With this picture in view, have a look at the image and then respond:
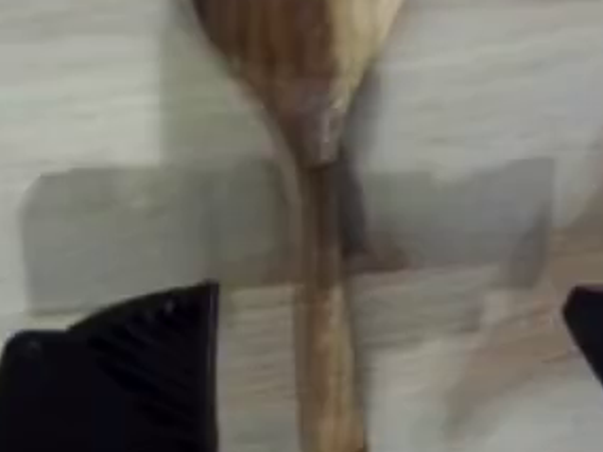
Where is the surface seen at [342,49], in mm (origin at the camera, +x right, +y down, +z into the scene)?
(13, -55, 246)

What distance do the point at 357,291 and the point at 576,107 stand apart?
0.101 m

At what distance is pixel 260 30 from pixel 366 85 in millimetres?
45

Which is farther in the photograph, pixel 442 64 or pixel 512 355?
pixel 512 355

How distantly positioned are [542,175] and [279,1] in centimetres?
11.9

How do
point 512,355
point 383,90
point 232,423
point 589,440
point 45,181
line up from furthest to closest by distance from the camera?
point 589,440
point 512,355
point 232,423
point 383,90
point 45,181

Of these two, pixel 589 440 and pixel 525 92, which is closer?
pixel 525 92

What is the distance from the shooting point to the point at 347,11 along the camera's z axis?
243 millimetres

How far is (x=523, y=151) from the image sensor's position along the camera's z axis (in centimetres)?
28.5

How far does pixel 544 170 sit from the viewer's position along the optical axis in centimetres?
28.9

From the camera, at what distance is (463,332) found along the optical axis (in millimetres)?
299

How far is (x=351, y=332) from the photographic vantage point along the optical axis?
282 mm

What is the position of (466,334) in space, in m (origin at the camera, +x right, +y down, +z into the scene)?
(0.062, 0.041, 0.300)

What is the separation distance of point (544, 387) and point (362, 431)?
0.079 m

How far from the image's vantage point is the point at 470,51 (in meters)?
0.270

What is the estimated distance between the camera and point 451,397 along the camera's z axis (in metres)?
0.306

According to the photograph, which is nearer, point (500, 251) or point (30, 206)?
point (30, 206)

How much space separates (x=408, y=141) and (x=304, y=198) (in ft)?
0.137

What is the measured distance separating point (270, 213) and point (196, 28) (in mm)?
67

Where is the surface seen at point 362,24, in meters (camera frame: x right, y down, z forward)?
(0.018, -0.063, 0.246)

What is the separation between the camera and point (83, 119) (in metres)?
0.243

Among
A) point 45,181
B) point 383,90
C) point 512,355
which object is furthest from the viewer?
point 512,355

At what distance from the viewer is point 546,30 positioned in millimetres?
275
